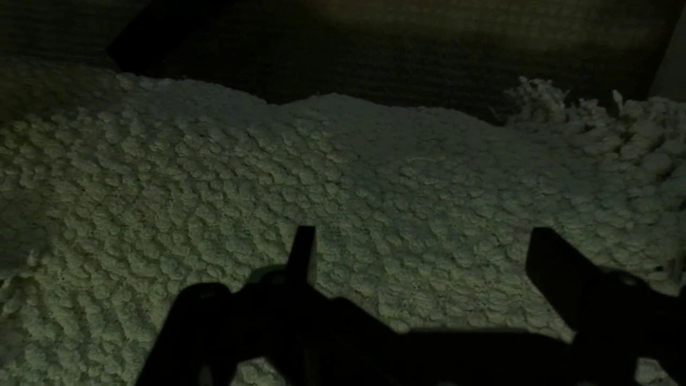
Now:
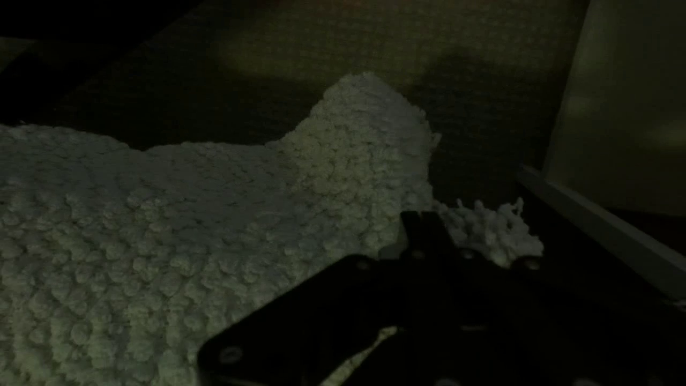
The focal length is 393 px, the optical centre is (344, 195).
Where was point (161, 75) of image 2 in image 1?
[256, 24]
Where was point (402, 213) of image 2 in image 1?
moved
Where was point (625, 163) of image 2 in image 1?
out of view
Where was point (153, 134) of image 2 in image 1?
[249, 81]
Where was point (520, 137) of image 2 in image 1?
[618, 74]
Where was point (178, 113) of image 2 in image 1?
[271, 61]
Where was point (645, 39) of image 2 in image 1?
out of view
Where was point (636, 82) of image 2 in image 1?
out of view
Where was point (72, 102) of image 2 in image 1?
[177, 53]
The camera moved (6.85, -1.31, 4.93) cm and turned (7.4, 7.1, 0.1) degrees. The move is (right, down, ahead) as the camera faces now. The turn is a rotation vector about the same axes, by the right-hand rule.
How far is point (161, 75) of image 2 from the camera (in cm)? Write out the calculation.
Same point in image 1: (256, 24)
Lens distortion: small
Without the rotation = (256, 24) rotated by (-7.4, -7.1, -0.1) degrees = (208, 77)
Parallax in x = 208 - 161 = 47 px
Pixels from centre = 208 - 344 = -136 px
Depth = (focal length * move right - pixels from centre * move ahead) / parallax = (393 * 6.85 - (-136) * 4.93) / 47 = (2692.05 - (-670.48)) / 47 = 3362.53 / 47 = 71.5 cm
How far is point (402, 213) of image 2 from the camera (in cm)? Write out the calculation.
Same point in image 1: it moved, so can't triangulate
Depth: about 16.4 cm
